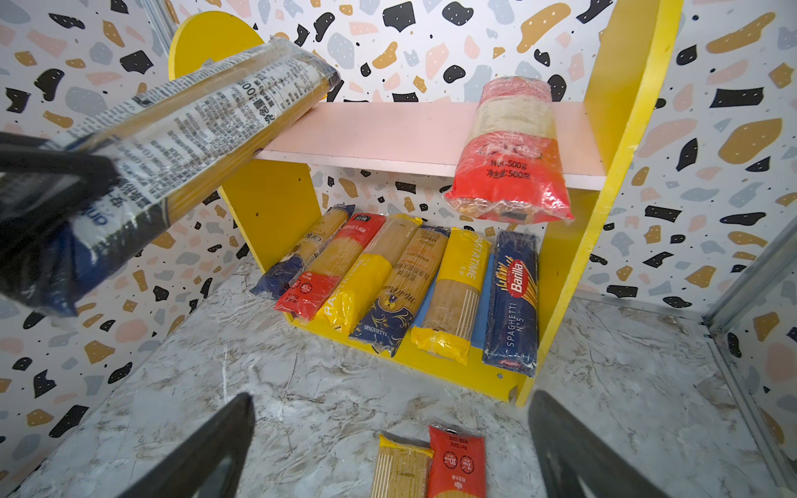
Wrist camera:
(1) If the picture were flipped upside down, would the Barilla pack near (513, 297) be above the red pack near (458, 466)?
Solution: no
(2) Sideways bump of the red pack near (458, 466) with the gripper: trailing edge is right or left, camera view?
Solution: left
